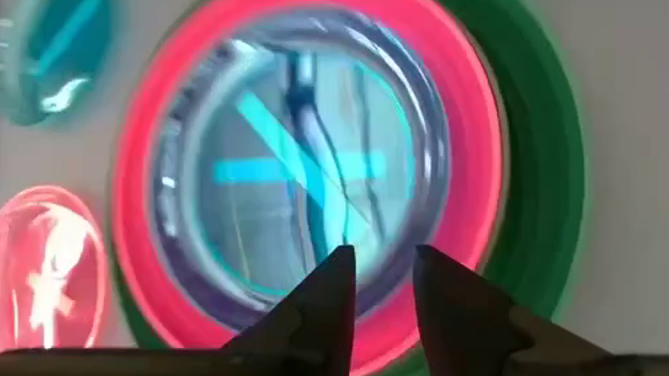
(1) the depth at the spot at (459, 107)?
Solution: 17.3 cm.
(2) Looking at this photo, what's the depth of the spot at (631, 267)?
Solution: 16.5 cm.
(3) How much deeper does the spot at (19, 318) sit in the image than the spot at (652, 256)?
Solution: 16.9 cm.
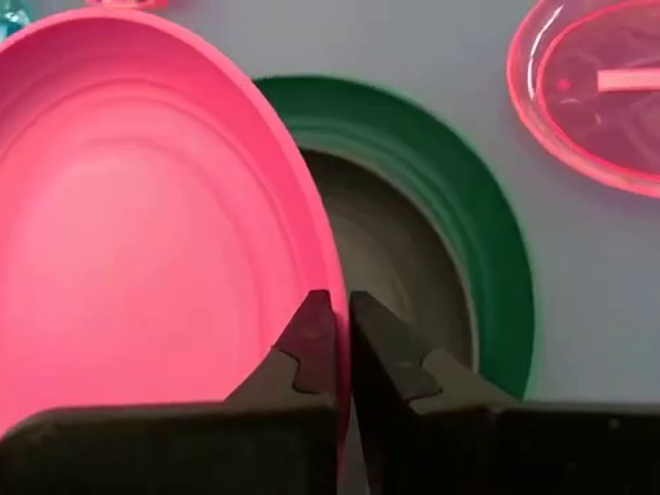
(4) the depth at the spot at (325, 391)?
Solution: 6.2 cm.
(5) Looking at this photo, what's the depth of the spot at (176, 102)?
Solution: 12.8 cm.
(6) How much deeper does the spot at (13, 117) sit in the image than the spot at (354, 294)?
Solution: 3.9 cm.
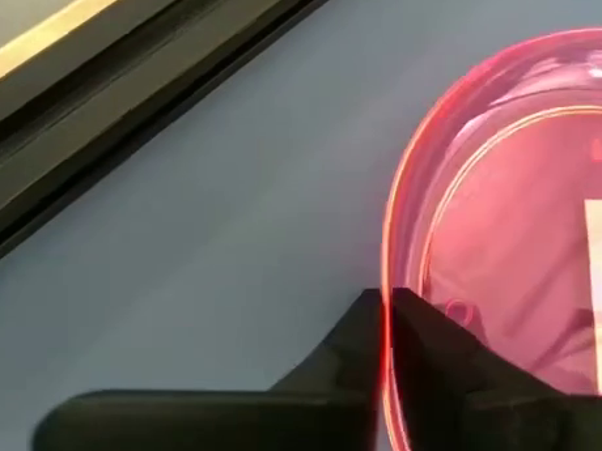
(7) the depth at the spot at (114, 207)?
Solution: 9.6 cm.
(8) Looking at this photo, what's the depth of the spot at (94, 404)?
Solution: 3.6 cm.
